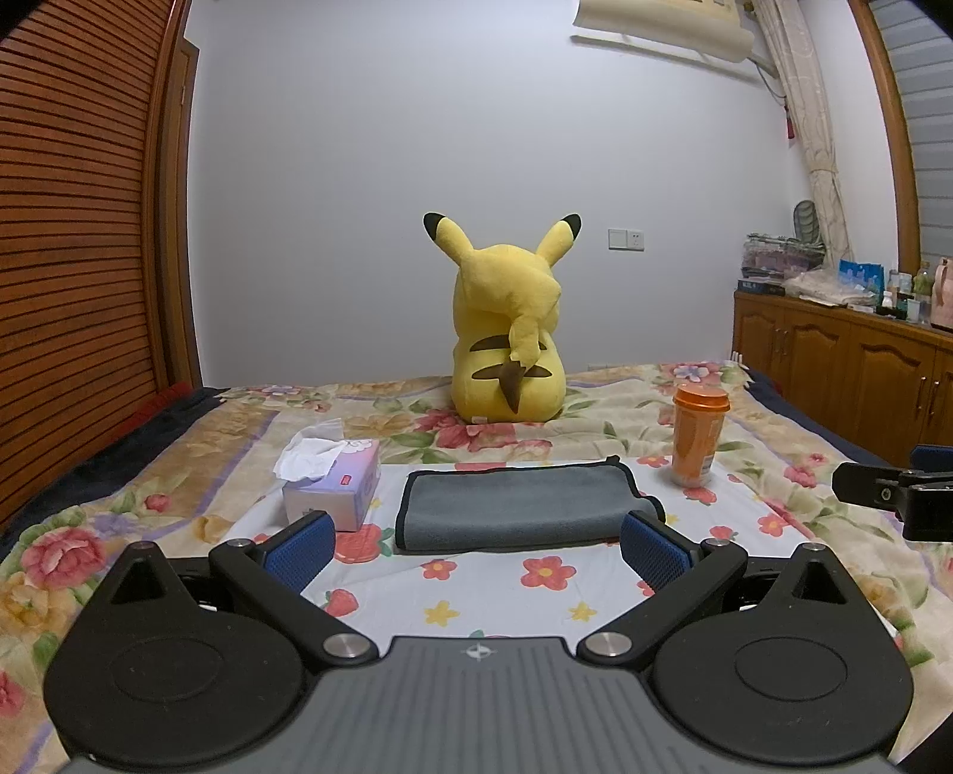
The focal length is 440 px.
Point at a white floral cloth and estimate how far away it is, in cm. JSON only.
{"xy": [536, 595], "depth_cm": 38.3}
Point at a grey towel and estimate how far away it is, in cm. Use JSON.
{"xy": [518, 506], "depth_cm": 51.6}
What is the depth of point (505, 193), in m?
1.681
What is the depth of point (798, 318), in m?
1.404
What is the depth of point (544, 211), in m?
1.713
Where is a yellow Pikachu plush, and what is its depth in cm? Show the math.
Position in the image: (507, 356)
Opposite edges: (500, 422), (501, 244)
Apparent size = sqrt((501 - 500)^2 + (422 - 244)^2) = 178 px
Real size ≈ 35.3 cm
Distance = focal length * real size / apparent size = 440 * 35.3 / 178 = 87.3 cm
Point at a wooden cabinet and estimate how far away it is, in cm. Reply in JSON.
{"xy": [845, 370], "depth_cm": 115.9}
